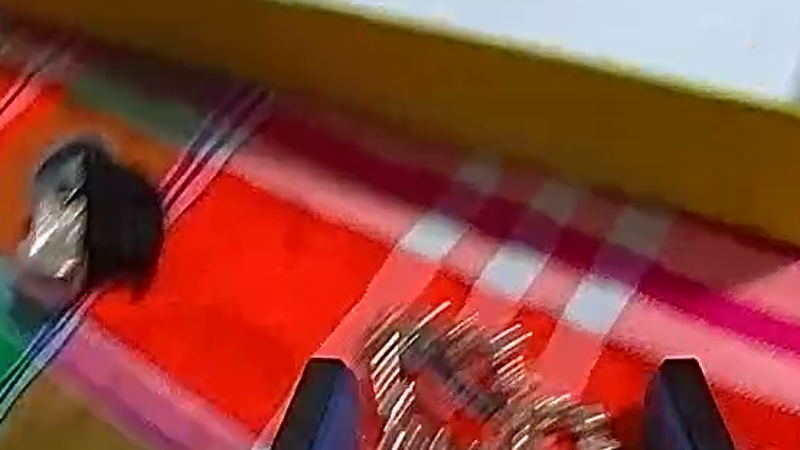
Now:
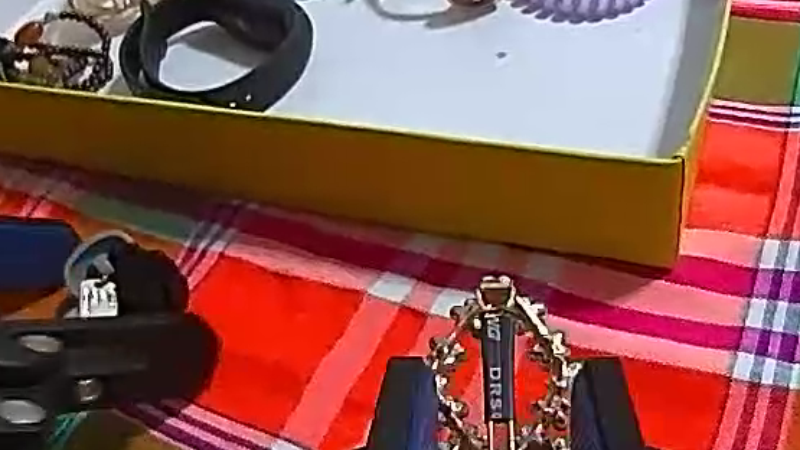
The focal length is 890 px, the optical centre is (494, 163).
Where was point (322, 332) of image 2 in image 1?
[335, 291]
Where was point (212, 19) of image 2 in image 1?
out of view
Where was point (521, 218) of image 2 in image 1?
[616, 160]
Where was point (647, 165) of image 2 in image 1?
[787, 115]
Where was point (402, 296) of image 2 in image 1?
[444, 252]
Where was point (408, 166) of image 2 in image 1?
[463, 76]
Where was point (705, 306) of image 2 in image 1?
out of view
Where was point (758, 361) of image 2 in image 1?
out of view
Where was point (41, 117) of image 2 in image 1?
out of view
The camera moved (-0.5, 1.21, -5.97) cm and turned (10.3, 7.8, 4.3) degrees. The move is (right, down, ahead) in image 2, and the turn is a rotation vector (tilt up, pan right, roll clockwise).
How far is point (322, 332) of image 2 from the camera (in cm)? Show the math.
In image 1: (335, 291)
Lens distortion: small
Corrected for the turn = (335, 291) rotated by (-10.3, -7.8, -4.3) degrees = (213, 486)
Parallax in y = 486 - 332 = 154 px
Pixels from centre = 486 - 163 = 323 px
Depth = (focal length × move down - pixels from centre × move ahead) / parallax = (890 × 1.21 - 323 × (-5.97)) / 154 = (1076.9 - (-1928.31)) / 154 = 3005.21 / 154 = 19.5 cm
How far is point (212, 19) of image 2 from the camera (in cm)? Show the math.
In image 1: out of view, so can't triangulate
Depth by eye ≈ 28.8 cm
